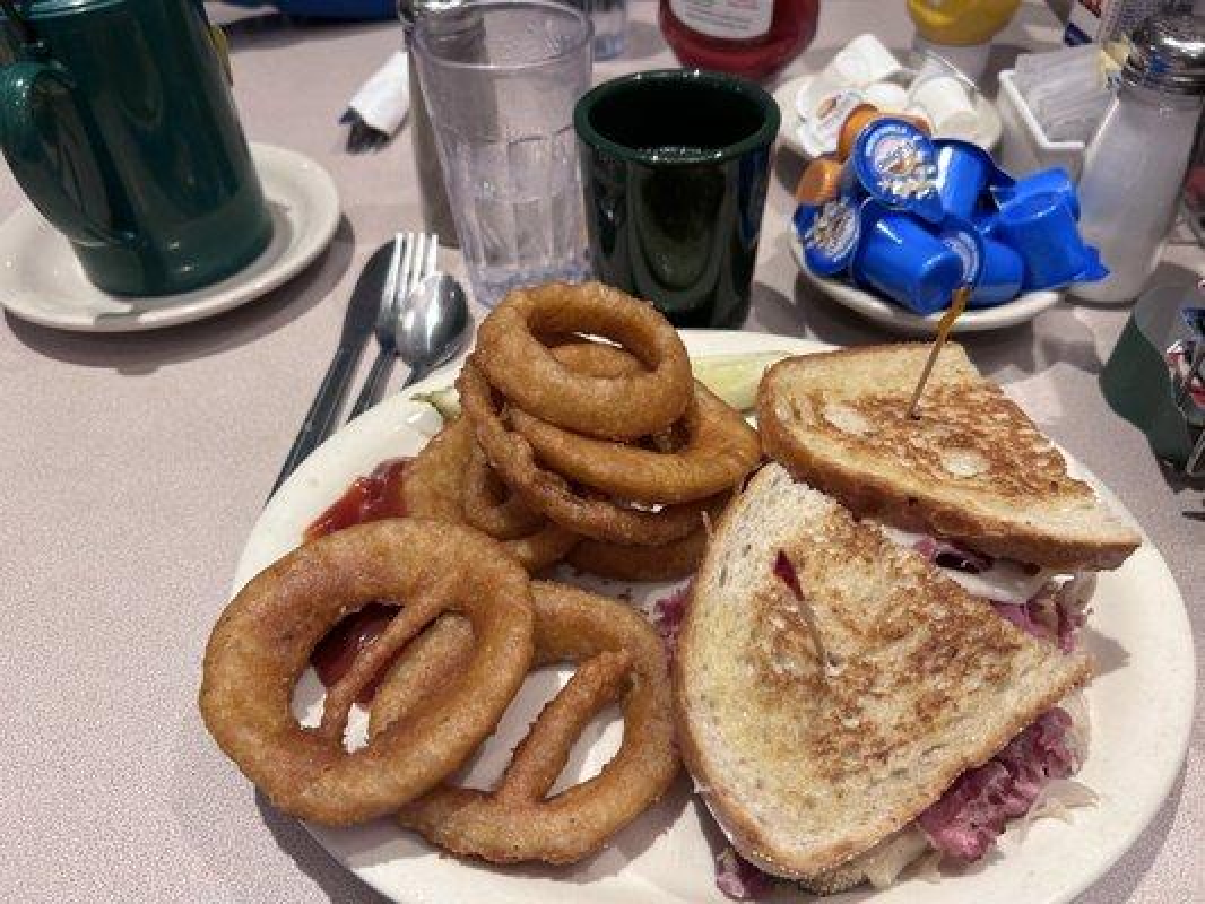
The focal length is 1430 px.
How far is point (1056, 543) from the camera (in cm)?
47.1
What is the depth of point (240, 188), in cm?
65.4
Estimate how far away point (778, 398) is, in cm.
52.7
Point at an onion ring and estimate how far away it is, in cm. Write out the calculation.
Location: (310, 611)
Endpoints: (231, 758), (514, 561)
Size in the image = √((514 − 231)² + (758 − 561)²) = 345 px
True size ≈ 10.8 cm
Distance = focal length × true size ÷ size in the image = 1430 × 10.8 ÷ 345 = 44.8 cm
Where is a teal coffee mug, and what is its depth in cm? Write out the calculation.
Location: (677, 188)
Endpoints: (665, 71), (690, 324)
Size in the image = √((690 − 665)² + (324 − 71)²) = 254 px
True size ≈ 10.6 cm
Distance = focal length × true size ÷ size in the image = 1430 × 10.6 ÷ 254 = 59.7 cm
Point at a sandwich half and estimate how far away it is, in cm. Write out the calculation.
Location: (851, 690)
Endpoints: (701, 568), (1018, 812)
Size in the image = √((1018 − 701)² + (812 − 568)²) = 400 px
True size ≈ 12.6 cm
Distance = focal length × true size ÷ size in the image = 1430 × 12.6 ÷ 400 = 45.0 cm
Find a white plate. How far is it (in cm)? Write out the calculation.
Location: (919, 322)
Endpoints: (803, 276), (1056, 303)
Size in the image = √((1056 − 803)² + (303 − 276)²) = 254 px
True size ≈ 10.9 cm
Distance = focal length × true size ÷ size in the image = 1430 × 10.9 ÷ 254 = 61.4 cm
